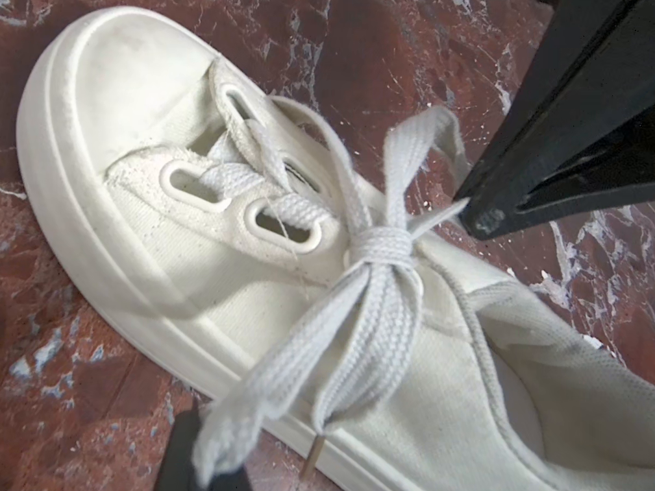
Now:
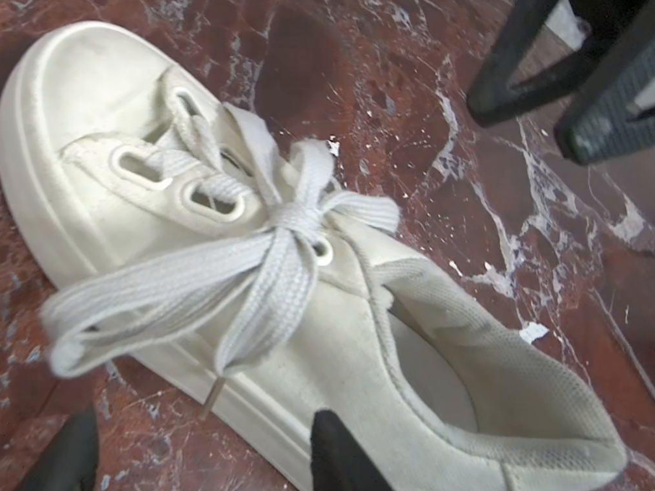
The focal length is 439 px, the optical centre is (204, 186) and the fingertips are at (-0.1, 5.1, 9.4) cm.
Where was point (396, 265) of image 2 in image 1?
[487, 292]
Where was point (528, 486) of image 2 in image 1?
out of view
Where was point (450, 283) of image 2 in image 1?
[538, 305]
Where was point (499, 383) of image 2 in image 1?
[584, 404]
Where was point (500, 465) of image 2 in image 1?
out of view
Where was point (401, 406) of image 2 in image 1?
[506, 455]
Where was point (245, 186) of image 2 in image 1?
[320, 210]
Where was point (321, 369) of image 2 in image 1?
[413, 413]
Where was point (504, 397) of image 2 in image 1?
[588, 419]
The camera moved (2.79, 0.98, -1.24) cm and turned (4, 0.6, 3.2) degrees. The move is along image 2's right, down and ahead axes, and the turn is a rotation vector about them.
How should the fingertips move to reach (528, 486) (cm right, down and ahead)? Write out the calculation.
In image 1: out of view, so can't triangulate
Depth ≈ 12.6 cm
Right of the camera ≈ 9.4 cm
Down from the camera ≈ 8.1 cm
From the fingertips = (right, down, depth) - fingertips = (9.4, 8.1, 12.6) - (-0.1, 5.1, 9.4) = (9.5, 3.0, 3.2) cm
Between the fingers? no
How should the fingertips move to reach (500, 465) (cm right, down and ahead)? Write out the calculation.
In image 1: out of view, so can't triangulate
Depth ≈ 12.6 cm
Right of the camera ≈ 8.5 cm
Down from the camera ≈ 7.5 cm
From the fingertips = (right, down, depth) - fingertips = (8.5, 7.5, 12.6) - (-0.1, 5.1, 9.4) = (8.6, 2.4, 3.2) cm
Between the fingers? no
